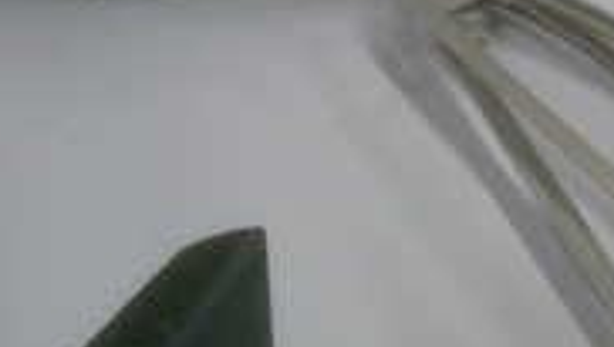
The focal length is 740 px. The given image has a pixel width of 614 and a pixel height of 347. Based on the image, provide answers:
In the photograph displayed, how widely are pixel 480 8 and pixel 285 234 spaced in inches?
6.41

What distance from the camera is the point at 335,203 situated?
26.8 centimetres

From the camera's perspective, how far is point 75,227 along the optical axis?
26.0 cm

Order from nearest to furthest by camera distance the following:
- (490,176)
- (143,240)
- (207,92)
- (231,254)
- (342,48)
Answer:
(231,254)
(143,240)
(490,176)
(207,92)
(342,48)

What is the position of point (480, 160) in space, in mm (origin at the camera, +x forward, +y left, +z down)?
(284, -69, -5)

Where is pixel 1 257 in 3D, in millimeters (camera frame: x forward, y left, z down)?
(251, 95, 27)

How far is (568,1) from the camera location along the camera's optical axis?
32.7cm

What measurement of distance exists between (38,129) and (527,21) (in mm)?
221

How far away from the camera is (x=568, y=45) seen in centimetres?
34.1

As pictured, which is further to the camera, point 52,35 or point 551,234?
point 52,35

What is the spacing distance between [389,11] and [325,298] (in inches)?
6.73

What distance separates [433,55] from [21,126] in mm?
169

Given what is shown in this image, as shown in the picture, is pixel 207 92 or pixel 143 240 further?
pixel 207 92

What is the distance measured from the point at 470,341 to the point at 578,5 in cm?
17.9

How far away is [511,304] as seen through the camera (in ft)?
0.769

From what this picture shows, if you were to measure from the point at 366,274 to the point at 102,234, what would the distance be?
0.088m

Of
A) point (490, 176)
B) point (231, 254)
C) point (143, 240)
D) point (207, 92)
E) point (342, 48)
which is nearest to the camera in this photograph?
point (231, 254)

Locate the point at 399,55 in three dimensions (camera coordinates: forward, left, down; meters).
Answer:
(0.332, -0.043, -0.053)

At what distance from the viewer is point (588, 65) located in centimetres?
33.0

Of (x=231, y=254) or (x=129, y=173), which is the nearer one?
(x=231, y=254)

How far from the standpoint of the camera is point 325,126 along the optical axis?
0.975ft

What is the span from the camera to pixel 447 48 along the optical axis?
0.321 metres

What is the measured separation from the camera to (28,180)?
276mm
